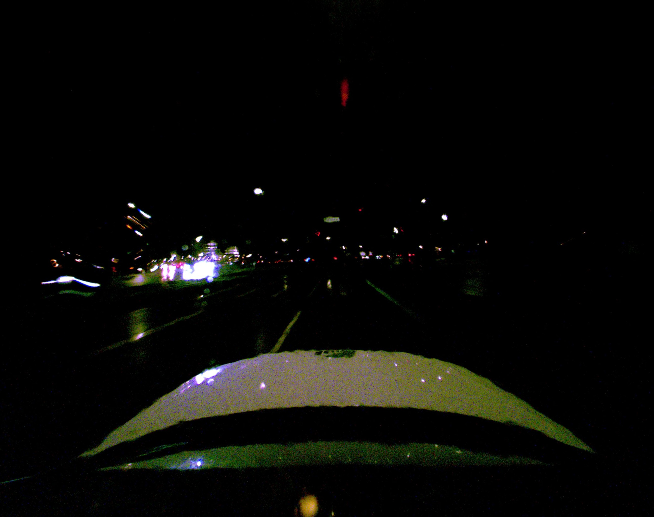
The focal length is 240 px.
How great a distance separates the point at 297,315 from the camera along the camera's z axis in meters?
6.75

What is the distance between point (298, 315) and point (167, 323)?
126 inches

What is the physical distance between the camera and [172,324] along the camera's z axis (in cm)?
603

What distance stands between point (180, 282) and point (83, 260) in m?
53.5

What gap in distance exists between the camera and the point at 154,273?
3948 centimetres

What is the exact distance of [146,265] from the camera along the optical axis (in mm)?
38998

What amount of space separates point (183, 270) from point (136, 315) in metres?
42.4

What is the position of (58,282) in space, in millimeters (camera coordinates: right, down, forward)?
(-20193, 1856, 18074)

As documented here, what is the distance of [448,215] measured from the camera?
111ft

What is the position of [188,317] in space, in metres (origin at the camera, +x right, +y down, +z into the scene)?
(-3.94, 1.63, 6.74)

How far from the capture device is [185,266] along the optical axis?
44.3m

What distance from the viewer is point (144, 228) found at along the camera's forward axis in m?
26.2

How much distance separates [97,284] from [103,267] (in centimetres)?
764

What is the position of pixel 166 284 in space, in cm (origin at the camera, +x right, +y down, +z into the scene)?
(-1028, 170, 1529)

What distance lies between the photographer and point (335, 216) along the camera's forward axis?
26.2 meters

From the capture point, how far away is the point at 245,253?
23.3m
